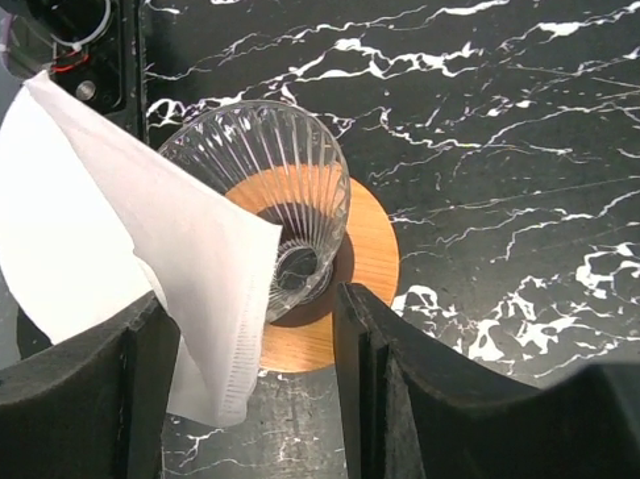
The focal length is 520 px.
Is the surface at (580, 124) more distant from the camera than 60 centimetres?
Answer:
no
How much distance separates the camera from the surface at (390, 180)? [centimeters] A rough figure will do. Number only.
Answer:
40
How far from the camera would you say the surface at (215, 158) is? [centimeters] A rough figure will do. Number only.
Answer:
23
